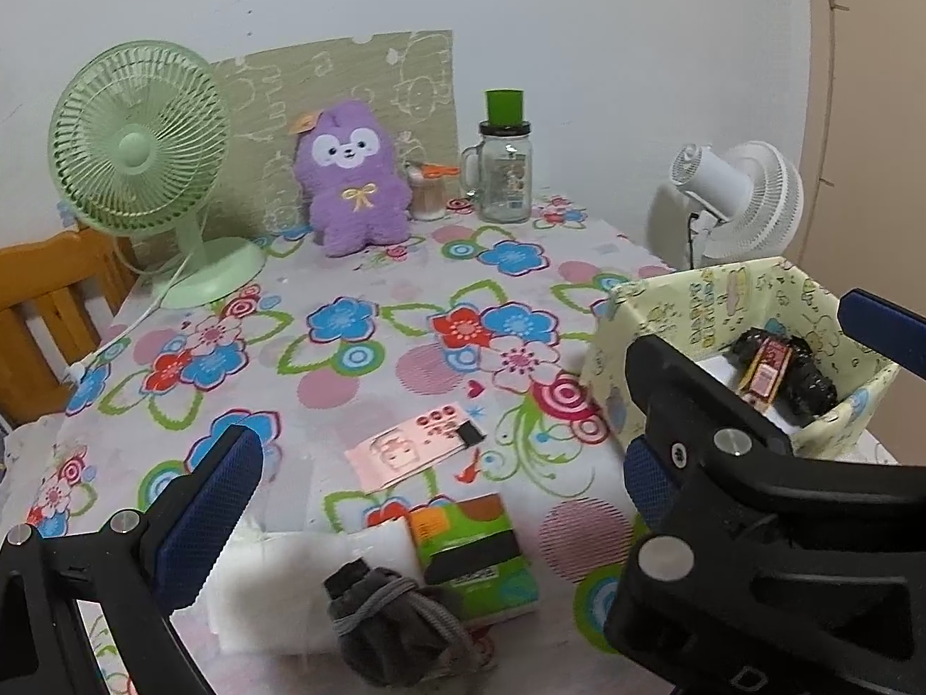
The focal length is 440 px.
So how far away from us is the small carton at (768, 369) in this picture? Its depth is about 23.7 cm.
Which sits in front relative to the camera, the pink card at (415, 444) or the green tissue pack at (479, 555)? Looks like the green tissue pack.
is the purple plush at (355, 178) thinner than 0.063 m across no
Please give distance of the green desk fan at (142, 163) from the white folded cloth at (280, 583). Close to 39.0 cm.
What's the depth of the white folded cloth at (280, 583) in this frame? I'd say 18.5 cm.
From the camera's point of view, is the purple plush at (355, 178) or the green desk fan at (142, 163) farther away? The purple plush is further.
